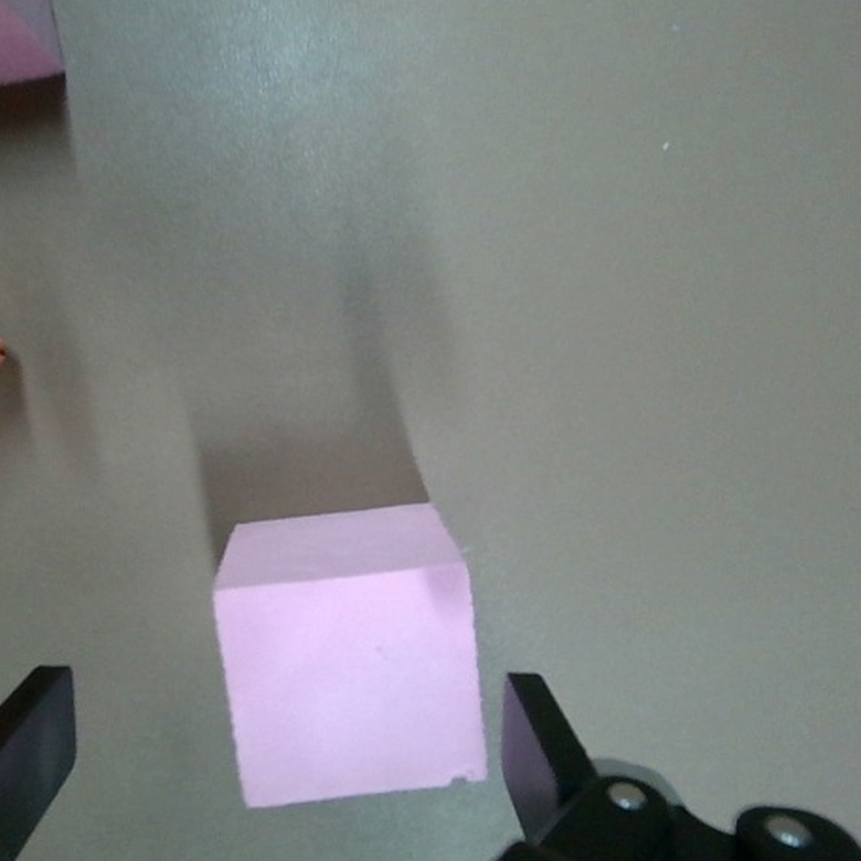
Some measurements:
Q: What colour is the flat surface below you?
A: The surface is grey.
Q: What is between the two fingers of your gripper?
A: A pink cube
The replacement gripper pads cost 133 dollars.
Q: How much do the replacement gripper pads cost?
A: 133 dollars
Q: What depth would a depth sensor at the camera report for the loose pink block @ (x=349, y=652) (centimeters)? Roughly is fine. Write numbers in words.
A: Eighteen centimetres.
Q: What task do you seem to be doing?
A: Picking up a block
